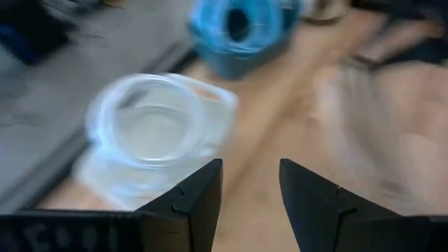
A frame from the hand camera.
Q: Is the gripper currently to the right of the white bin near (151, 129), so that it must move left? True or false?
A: True.
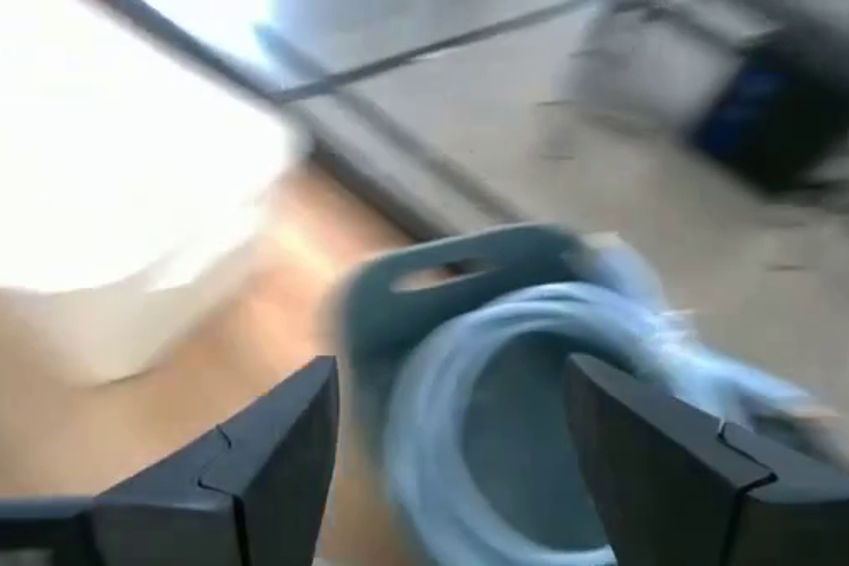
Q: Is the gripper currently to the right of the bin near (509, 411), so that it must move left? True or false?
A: False.
